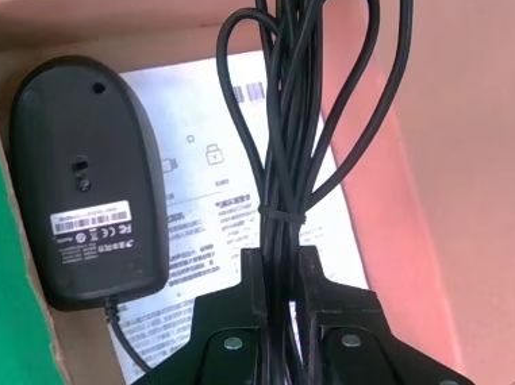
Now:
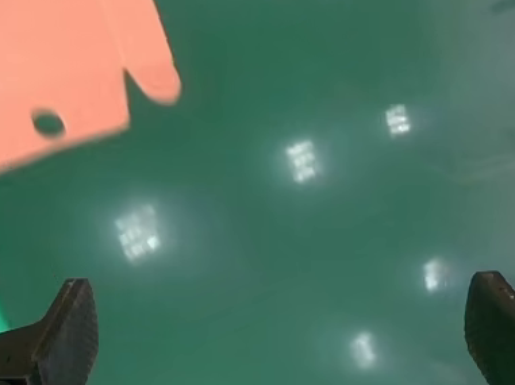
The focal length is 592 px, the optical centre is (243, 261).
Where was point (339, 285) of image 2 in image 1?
out of view
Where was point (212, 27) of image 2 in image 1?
out of view
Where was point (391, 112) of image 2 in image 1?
out of view
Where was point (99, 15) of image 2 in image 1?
out of view
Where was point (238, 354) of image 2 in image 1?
out of view
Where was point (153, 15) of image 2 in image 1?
out of view
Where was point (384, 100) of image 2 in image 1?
out of view
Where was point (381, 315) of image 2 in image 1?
out of view
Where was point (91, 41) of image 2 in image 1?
out of view
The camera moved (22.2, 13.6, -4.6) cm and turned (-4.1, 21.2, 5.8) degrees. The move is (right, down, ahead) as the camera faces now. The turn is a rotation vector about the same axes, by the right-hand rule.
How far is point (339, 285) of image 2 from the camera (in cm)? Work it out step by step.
Same point in image 1: out of view, so can't triangulate
Depth ≈ 81.9 cm
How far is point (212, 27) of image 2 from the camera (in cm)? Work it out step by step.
Same point in image 1: out of view, so can't triangulate
Depth ≈ 67.4 cm
